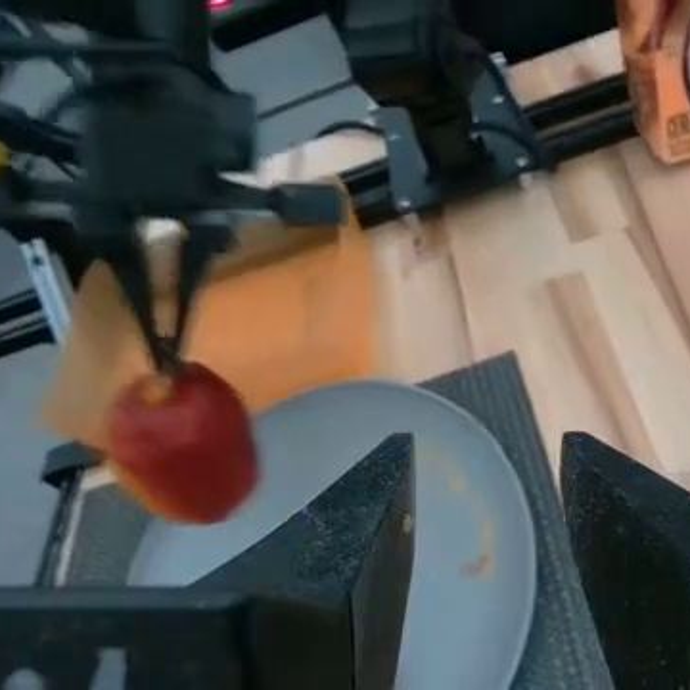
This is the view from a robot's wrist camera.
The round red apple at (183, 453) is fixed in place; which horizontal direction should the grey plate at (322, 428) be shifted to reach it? Left.
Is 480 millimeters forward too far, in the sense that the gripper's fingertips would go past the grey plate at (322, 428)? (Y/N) Y.
